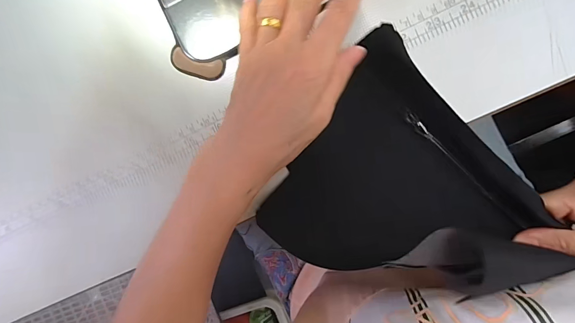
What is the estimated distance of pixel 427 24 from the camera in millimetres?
232

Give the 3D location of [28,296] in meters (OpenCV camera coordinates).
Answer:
(-0.227, 0.119, 0.283)

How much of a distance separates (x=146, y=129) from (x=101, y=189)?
0.065 meters

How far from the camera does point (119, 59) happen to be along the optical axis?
25.4cm

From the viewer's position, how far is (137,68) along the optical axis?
0.254m

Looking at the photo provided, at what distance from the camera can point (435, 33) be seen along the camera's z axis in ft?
0.761

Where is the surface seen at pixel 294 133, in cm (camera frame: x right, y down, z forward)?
(0.4, -1.7, 19.3)

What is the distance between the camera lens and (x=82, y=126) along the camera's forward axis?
10.19 inches

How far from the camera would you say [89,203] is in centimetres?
27.3

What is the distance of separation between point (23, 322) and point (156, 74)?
593 millimetres

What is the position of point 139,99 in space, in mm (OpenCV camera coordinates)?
(-118, -50, 256)

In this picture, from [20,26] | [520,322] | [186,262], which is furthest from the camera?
[20,26]

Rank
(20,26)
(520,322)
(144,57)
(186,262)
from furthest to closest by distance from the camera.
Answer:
(20,26), (144,57), (186,262), (520,322)

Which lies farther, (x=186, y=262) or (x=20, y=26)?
(x=20, y=26)

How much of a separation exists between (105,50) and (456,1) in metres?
0.266

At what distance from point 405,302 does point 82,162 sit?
0.266 metres

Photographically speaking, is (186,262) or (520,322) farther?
(186,262)

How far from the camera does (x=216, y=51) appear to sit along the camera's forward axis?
0.251 metres

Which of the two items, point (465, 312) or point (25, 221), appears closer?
point (465, 312)

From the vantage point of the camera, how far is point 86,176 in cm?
26.6

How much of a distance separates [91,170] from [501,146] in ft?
1.547

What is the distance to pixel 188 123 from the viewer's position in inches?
10.07

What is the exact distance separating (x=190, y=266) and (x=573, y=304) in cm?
21.9
